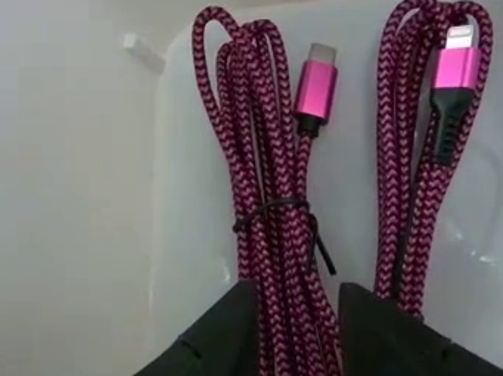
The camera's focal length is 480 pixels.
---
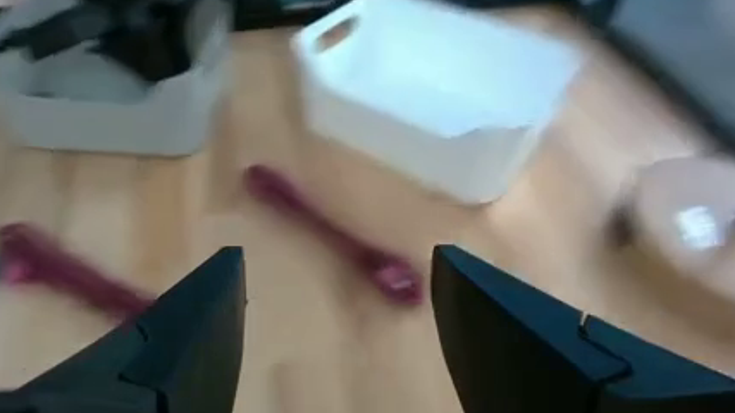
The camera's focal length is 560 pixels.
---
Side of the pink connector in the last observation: left.
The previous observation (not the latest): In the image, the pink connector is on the right.
